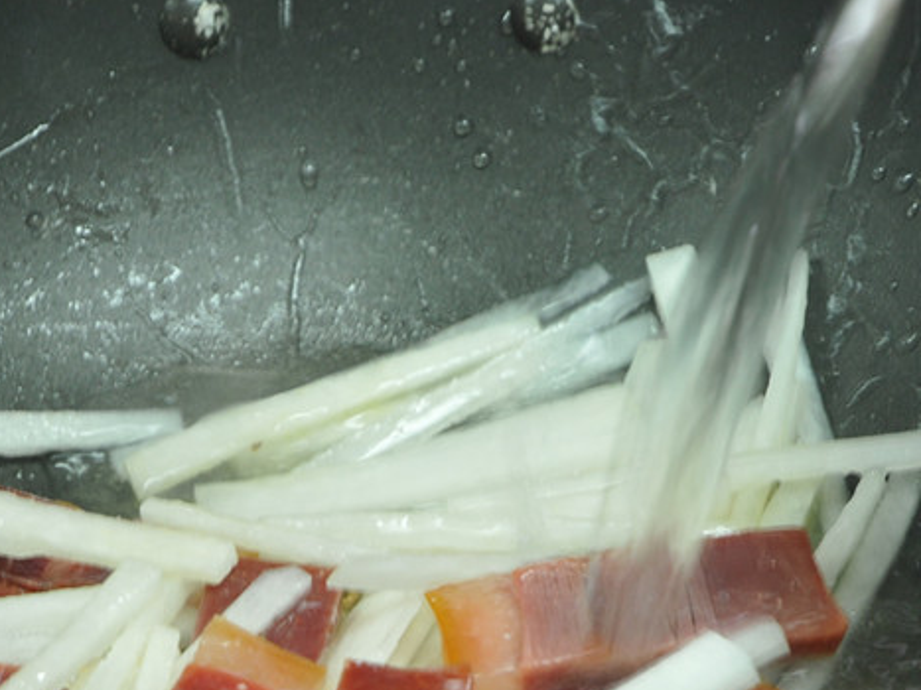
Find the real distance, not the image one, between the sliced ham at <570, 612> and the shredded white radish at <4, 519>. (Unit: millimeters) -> 93
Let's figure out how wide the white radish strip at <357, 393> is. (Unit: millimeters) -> 9
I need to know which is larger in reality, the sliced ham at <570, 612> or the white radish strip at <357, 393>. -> white radish strip
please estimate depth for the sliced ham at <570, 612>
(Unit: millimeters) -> 330
